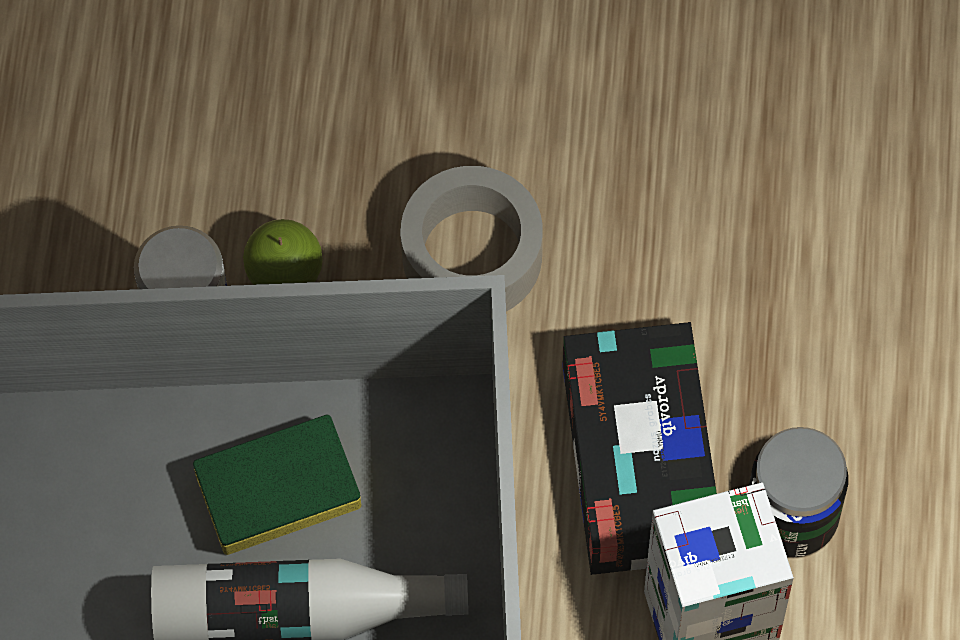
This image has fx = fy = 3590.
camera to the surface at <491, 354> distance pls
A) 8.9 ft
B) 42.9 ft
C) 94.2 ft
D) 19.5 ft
A
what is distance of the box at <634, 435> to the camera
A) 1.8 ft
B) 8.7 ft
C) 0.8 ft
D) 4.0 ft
B
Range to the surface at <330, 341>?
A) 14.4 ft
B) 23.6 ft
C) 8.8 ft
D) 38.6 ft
C
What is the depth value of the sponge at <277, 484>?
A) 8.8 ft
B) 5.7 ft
A
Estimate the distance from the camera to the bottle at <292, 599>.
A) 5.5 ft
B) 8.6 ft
B
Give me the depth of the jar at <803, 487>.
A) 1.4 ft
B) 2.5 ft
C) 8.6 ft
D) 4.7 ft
C
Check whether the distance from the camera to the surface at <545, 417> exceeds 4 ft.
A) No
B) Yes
B
